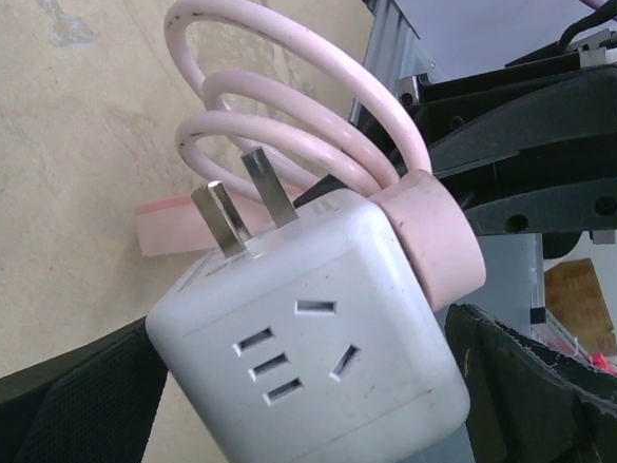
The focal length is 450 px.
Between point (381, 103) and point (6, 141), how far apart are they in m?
0.24

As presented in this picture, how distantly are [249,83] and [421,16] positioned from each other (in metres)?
0.64

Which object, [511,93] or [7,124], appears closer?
[511,93]

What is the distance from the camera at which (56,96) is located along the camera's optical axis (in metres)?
0.29

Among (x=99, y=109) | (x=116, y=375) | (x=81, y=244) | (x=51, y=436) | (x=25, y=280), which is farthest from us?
(x=99, y=109)

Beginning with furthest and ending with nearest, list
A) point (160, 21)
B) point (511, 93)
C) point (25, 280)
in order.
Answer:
point (160, 21)
point (25, 280)
point (511, 93)

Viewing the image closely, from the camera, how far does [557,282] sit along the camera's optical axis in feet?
7.27

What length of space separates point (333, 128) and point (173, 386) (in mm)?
232

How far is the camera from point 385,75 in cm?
58.8

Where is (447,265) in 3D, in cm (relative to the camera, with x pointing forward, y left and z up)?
(10.4, -3.3, -0.8)

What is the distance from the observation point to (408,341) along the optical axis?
0.300 ft

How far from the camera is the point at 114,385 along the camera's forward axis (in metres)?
0.11

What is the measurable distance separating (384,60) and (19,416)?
600mm

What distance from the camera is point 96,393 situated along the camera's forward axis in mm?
101

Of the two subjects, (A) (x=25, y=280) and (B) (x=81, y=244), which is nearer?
(A) (x=25, y=280)

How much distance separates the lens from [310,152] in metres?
0.12

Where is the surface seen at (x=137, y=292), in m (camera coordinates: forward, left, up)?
(0.293, 0.107, -0.039)

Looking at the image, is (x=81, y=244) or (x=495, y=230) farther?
(x=81, y=244)

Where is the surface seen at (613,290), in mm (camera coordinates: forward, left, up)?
(2238, -1597, -309)

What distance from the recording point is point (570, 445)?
7.8 centimetres

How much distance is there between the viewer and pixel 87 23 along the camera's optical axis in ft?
1.02

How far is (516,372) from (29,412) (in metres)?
0.10
